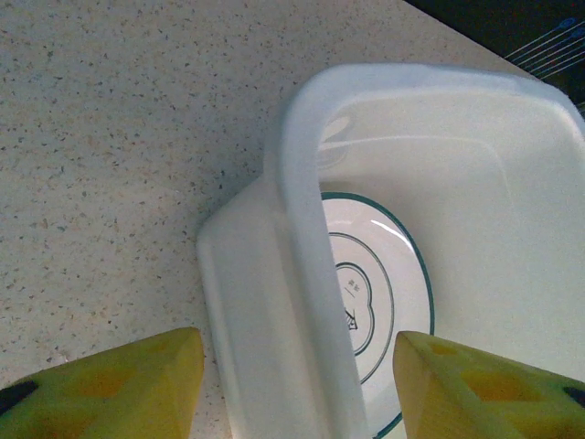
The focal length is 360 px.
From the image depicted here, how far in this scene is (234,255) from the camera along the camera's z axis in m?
0.19

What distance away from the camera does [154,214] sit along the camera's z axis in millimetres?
252

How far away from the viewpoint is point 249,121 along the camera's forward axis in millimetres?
303

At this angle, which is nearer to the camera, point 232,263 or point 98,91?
point 232,263

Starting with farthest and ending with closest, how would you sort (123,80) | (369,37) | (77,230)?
(369,37) → (123,80) → (77,230)

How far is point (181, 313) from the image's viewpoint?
9.87 inches

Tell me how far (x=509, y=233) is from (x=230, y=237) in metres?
0.20

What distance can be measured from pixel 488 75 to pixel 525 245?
0.465 ft

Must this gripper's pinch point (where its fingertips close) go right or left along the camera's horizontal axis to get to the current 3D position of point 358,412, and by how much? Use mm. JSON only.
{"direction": "right", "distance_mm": 18}

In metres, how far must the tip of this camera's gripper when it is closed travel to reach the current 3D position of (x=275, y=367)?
0.07

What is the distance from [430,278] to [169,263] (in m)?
0.22

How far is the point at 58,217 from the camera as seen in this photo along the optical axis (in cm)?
22.2

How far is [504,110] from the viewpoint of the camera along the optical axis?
0.19 meters

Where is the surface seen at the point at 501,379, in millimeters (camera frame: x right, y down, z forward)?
(41, 31, 68)

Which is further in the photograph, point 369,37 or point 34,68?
point 369,37

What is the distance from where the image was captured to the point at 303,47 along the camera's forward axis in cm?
34.7

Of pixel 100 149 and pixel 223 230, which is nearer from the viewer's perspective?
pixel 223 230

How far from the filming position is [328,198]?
262 mm

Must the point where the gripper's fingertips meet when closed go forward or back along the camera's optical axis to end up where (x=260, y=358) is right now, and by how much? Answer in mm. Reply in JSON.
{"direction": "forward", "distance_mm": 80}

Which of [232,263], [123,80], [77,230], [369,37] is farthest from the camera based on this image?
[369,37]

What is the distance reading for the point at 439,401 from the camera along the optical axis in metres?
0.07

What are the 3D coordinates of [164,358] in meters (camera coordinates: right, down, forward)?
(-0.026, 0.029, 0.073)

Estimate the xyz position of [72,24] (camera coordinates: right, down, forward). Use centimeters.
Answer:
(-15.2, -13.5, 24.4)

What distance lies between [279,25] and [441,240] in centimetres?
24.9

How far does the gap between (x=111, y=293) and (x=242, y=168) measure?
0.13 m

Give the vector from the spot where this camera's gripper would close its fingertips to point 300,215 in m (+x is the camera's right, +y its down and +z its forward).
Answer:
(0.001, -0.035, 0.010)

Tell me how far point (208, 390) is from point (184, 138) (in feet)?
0.61
